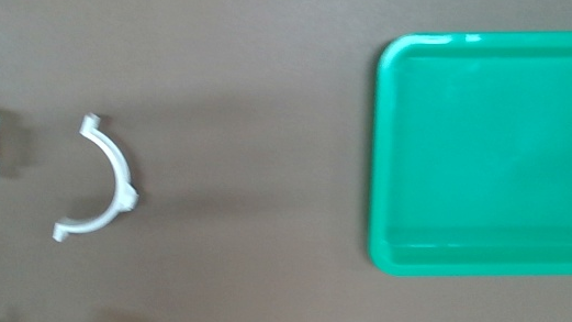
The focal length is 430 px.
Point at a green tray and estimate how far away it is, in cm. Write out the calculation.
Location: (506, 157)
Opposite edges: (497, 32), (497, 275)
Size in pixels = 275 - 32 = 243 px
Actual size ≈ 26.4 cm
Distance = focal length * actual size / size in pixels = 430 * 26.4 / 243 = 46.7 cm
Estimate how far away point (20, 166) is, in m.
0.482
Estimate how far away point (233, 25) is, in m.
0.435
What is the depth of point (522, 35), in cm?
41.0
